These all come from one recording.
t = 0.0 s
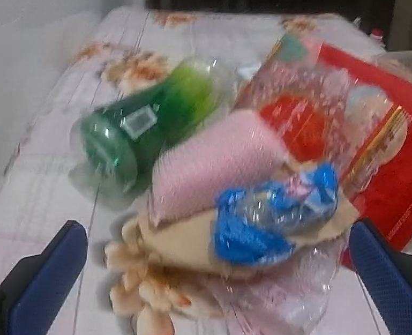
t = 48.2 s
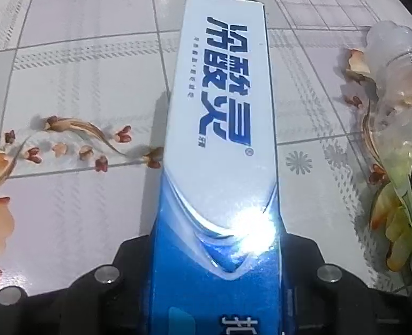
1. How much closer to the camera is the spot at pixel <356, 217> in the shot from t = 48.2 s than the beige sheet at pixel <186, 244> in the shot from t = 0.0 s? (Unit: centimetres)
4.7 centimeters
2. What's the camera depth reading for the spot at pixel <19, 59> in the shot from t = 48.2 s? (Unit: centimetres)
18.0 centimeters
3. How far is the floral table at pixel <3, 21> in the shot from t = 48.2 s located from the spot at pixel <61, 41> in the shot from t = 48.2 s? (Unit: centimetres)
6.2 centimeters
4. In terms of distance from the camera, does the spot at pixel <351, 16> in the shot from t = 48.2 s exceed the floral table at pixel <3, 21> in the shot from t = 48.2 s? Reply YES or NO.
YES
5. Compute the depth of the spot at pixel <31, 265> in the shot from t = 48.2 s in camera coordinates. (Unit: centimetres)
12.9 centimeters
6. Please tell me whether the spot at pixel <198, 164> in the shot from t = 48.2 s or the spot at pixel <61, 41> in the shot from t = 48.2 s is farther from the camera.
the spot at pixel <61, 41> in the shot from t = 48.2 s
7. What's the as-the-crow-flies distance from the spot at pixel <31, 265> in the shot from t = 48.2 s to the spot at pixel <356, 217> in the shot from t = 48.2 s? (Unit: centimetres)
16.0 centimeters
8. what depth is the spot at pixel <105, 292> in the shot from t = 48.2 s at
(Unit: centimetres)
7.4 centimeters
